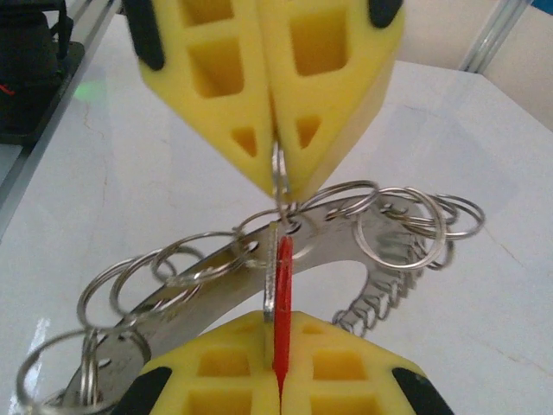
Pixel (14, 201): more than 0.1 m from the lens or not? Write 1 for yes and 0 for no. 1
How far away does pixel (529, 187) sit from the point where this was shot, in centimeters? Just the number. 41.5
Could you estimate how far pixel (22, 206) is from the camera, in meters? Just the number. 0.242
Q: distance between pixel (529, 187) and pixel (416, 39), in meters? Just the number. 0.427
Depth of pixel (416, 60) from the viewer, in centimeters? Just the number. 72.9
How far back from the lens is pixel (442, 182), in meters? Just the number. 0.380
